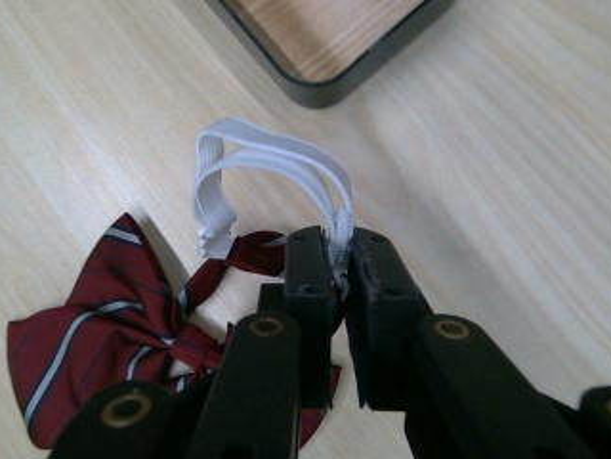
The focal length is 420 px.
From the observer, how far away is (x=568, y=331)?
182mm

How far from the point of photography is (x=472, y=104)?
190 millimetres

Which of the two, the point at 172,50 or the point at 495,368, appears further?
the point at 172,50

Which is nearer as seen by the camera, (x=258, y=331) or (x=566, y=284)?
(x=258, y=331)

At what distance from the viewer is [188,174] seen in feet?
0.645

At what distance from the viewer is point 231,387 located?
0.190 ft

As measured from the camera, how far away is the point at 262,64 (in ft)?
0.614

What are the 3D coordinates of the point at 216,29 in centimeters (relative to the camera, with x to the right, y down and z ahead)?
(-4.3, -9.7, 19.9)

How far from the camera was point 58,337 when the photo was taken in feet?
0.605

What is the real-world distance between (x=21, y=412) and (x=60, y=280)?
0.062 metres

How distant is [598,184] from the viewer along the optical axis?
0.185 m

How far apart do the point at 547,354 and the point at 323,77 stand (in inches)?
6.15

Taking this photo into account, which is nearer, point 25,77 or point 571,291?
point 571,291

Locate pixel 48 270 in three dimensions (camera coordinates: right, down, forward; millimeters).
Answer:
(-126, 20, 198)

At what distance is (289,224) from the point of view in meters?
0.192

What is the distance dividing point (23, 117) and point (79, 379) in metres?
0.132

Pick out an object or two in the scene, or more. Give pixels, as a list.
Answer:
- white elastic strap (272, 167)

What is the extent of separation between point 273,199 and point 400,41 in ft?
0.286
